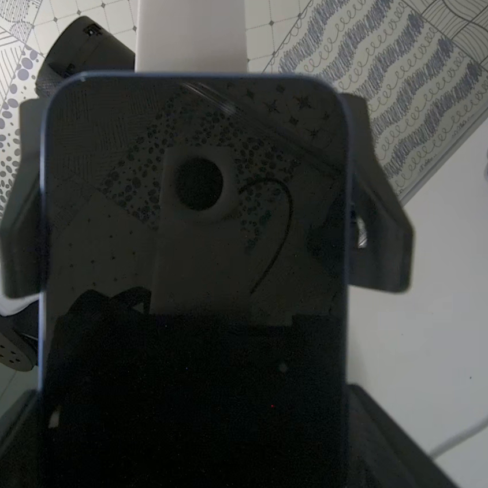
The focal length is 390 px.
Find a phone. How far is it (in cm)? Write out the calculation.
Location: (194, 175)
Endpoints: (40, 306), (345, 309)
Apparent size = sqrt((345 - 40)^2 + (309 - 306)^2) = 305 px
Physical size: about 7.1 cm
Distance from the camera = focal length * physical size / apparent size = 390 * 7.1 / 305 = 9.1 cm
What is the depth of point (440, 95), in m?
0.580
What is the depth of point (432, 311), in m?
0.414
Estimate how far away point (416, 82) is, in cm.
57.7
